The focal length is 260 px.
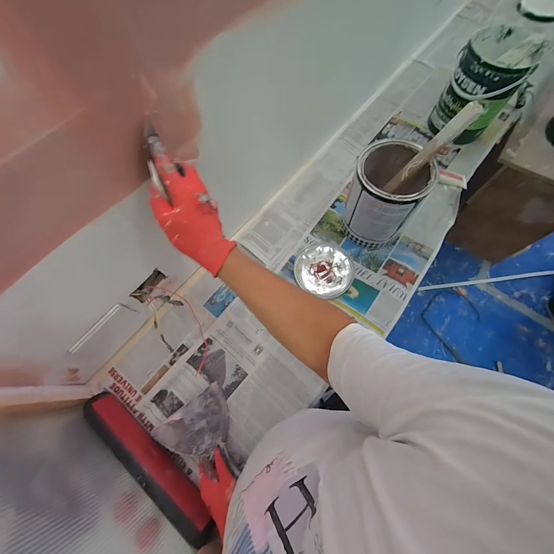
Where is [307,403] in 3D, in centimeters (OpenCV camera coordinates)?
(6.8, 28.1, 57.8)

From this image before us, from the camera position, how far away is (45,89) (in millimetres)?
266

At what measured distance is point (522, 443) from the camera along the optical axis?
146mm

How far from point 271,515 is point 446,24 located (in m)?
1.636

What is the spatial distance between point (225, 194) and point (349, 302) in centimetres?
44.0

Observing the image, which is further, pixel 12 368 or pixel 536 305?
pixel 536 305

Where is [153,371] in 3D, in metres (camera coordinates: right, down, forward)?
(-0.294, 0.225, 0.622)

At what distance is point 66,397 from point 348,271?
0.701 metres

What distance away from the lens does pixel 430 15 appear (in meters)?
1.000

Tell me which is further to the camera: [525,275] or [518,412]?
[525,275]

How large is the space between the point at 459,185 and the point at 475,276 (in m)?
1.205

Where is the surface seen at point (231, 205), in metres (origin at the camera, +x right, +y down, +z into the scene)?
(-0.125, -0.199, 0.735)

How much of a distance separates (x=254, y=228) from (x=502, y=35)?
81.6 cm

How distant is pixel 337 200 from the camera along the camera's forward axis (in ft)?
2.532

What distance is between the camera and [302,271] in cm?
68.9

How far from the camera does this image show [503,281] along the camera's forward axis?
5.474 feet

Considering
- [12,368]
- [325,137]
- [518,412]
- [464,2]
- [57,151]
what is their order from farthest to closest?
1. [464,2]
2. [325,137]
3. [12,368]
4. [57,151]
5. [518,412]

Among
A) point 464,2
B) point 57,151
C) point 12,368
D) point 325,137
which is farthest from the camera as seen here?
point 464,2

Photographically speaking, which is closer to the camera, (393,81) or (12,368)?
(12,368)

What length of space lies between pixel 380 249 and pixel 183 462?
68.4cm

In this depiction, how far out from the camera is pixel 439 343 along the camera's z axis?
1455mm

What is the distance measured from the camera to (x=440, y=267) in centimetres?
165.1

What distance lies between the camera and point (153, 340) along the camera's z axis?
2.122 feet
